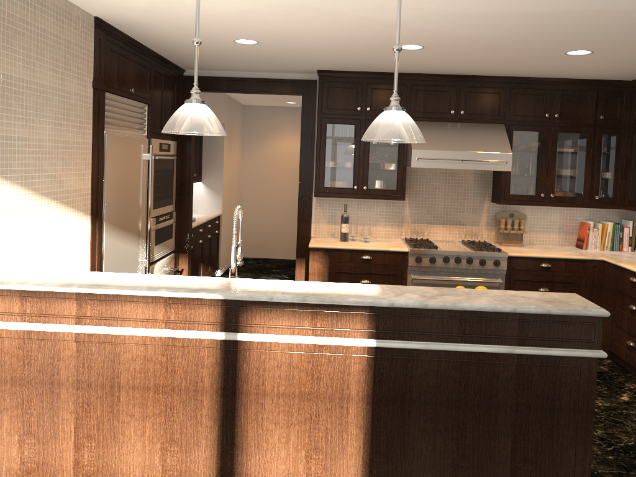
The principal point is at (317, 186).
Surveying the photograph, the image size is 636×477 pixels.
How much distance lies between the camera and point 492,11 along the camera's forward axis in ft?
10.3

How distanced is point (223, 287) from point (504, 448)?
1.47 m

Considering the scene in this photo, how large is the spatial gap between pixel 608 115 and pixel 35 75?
16.3ft

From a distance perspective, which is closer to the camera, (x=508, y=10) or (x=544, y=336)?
(x=544, y=336)

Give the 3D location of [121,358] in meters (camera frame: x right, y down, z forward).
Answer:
(-0.90, 0.79, 2.51)

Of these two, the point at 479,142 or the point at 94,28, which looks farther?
the point at 479,142

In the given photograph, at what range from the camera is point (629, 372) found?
4668 millimetres

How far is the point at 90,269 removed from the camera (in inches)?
145

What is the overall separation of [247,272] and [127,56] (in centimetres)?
456

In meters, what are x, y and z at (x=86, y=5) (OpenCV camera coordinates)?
(-1.42, -1.11, 3.36)

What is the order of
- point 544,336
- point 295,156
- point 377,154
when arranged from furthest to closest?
1. point 295,156
2. point 377,154
3. point 544,336

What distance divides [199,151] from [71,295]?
206 inches

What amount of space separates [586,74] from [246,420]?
4.33 meters

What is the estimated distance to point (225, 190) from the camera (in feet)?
26.2

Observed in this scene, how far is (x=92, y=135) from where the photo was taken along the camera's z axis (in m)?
3.64

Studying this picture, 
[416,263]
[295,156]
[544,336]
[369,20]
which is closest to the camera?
[544,336]

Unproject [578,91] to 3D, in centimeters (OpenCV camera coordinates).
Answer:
(253, -92, 533)

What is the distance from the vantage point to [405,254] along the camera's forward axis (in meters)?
5.15

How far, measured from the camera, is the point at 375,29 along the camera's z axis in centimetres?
367

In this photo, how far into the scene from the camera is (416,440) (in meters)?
2.49

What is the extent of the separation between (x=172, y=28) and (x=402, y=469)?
10.2 feet

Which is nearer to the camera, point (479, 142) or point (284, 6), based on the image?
point (284, 6)

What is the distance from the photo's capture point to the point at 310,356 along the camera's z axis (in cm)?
248
